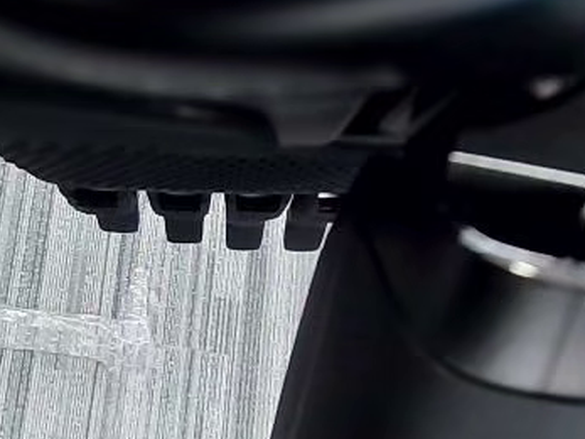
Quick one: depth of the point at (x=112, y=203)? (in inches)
About 4.1 in.
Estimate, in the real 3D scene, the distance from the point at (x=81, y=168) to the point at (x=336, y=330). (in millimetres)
About 38 mm.
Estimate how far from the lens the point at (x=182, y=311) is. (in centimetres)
About 62.0 cm.
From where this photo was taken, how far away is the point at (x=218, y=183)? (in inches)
About 2.7 in.
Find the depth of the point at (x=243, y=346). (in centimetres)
About 65.4 cm.
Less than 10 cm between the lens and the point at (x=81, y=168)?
Yes.
